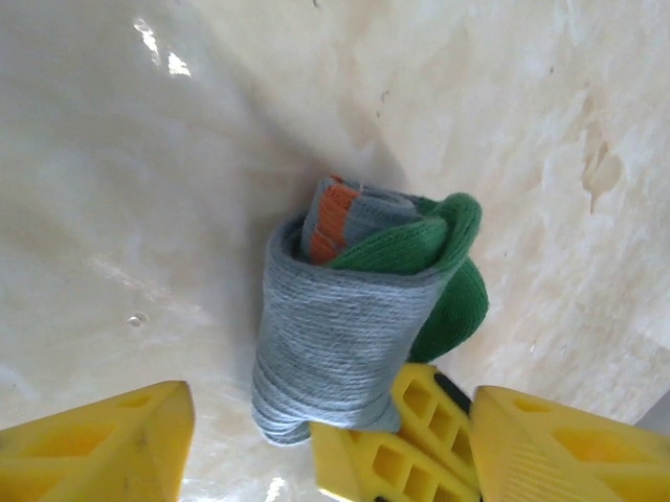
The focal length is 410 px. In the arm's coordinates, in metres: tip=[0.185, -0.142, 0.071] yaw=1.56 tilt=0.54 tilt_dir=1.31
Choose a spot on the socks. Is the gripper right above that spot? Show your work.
Socks: at (341, 335)
Spot straight below the gripper: (284, 335)
Offset right in the image ≈ 0.012 m
Offset up in the image ≈ 0.004 m
Image right, in the arm's axes = (cos(yaw), sin(yaw)) = (cos(1.56), sin(1.56)) = (0.011, 1.000)
Image up, in the arm's axes = (-sin(yaw), cos(yaw)) = (-1.000, 0.011)
Move = offset right × image right + offset up × image up = 0.012 × (0.011, 1.000) + 0.004 × (-1.000, 0.011) = (-0.004, 0.012) m
Target = tip + move = (0.185, -0.142) + (-0.004, 0.012) = (0.181, -0.130) m
Distance to move = √((-0.004)² + 0.012²) = 0.013 m
Lined up (within 0.02 m)? 0.013 < 0.02, so yes
